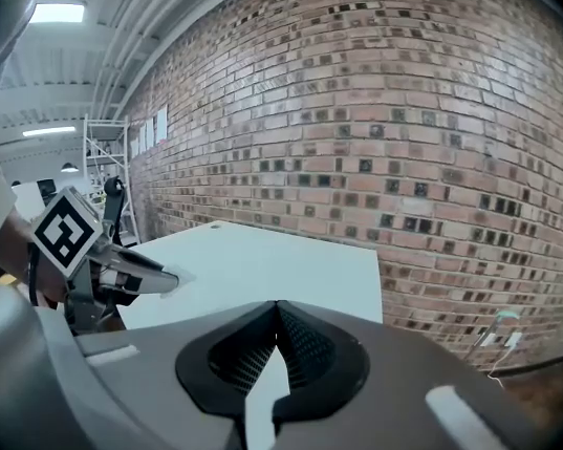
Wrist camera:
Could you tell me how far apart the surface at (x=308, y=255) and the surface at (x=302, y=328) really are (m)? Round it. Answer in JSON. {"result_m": 0.43}
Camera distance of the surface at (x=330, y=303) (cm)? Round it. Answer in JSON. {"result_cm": 29}
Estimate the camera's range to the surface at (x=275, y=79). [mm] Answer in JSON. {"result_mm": 534}
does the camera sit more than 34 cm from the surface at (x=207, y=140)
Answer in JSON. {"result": true}
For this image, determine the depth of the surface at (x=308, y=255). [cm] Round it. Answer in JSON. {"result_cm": 50}
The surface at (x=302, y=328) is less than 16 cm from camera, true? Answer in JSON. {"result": true}
